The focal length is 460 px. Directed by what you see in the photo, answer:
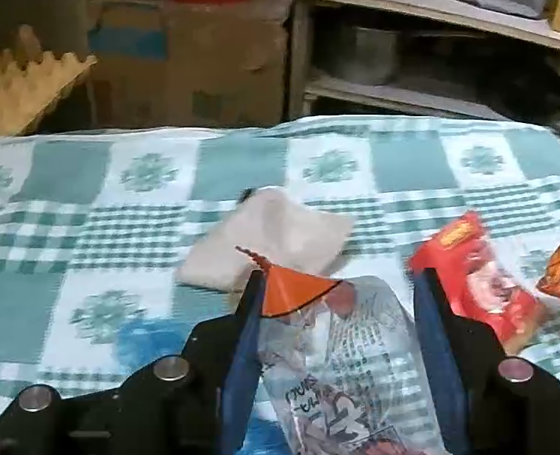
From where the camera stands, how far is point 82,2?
63.9 centimetres

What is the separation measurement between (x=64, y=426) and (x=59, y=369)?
20.0 cm

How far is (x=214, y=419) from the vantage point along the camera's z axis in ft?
0.24

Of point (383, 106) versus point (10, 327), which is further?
point (383, 106)

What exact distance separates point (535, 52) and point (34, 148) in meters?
0.98

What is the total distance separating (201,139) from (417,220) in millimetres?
201

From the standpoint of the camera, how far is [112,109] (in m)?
0.77

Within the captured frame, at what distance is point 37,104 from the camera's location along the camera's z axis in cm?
57.5

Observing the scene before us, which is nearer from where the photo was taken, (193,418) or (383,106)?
(193,418)

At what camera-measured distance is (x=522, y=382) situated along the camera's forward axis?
2.76 inches

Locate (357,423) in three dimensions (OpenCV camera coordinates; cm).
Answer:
(1.9, 5.2, 11.3)

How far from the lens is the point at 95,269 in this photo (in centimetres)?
30.4

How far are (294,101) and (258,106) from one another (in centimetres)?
14.4

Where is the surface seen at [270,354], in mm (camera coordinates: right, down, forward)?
(-3, 33, 119)

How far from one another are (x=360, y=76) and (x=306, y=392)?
831 mm

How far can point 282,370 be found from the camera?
117mm

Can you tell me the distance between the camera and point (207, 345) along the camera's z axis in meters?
0.09

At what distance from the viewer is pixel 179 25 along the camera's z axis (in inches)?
25.98

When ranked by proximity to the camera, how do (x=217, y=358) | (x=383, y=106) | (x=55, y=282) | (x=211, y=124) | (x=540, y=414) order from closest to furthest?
(x=540, y=414)
(x=217, y=358)
(x=55, y=282)
(x=211, y=124)
(x=383, y=106)

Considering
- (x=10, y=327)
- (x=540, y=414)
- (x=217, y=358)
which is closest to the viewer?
(x=540, y=414)

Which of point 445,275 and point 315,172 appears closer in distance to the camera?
point 445,275

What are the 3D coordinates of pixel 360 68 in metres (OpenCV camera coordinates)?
(0.154, -0.307, 0.850)

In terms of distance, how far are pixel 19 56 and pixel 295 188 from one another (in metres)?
0.57
